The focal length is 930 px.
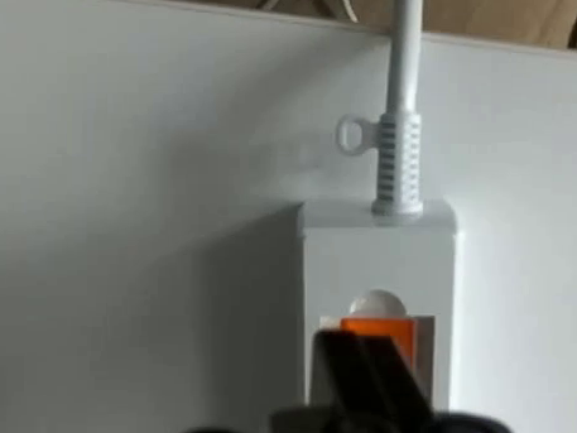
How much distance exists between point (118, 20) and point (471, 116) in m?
0.118

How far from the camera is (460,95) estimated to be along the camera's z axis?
0.303m

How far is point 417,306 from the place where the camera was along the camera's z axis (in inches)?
11.07

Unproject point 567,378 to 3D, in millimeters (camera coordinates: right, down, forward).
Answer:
(94, 55, 322)

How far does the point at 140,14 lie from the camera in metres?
0.305

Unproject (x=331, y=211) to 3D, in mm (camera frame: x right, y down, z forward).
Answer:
(13, -1, 297)

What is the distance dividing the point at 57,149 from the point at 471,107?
138 millimetres

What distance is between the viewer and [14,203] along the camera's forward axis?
0.323 meters

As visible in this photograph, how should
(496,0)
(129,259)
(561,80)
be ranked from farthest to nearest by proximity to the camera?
(496,0)
(129,259)
(561,80)

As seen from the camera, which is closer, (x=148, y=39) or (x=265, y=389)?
(x=148, y=39)

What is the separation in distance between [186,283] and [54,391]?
0.068m

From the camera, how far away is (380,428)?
0.130 meters

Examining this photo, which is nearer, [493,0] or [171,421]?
[171,421]

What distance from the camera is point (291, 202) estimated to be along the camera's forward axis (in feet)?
1.041

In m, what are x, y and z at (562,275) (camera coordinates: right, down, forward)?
(0.089, 0.020, 0.314)

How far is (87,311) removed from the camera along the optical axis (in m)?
0.331

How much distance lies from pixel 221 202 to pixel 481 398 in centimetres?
11.3

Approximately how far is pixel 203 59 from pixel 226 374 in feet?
0.367

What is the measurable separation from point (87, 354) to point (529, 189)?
0.164 m

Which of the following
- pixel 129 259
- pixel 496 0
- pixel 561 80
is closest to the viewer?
pixel 561 80

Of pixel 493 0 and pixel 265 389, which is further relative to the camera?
pixel 493 0

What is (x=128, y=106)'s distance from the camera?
0.312 meters

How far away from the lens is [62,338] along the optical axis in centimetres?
33.4
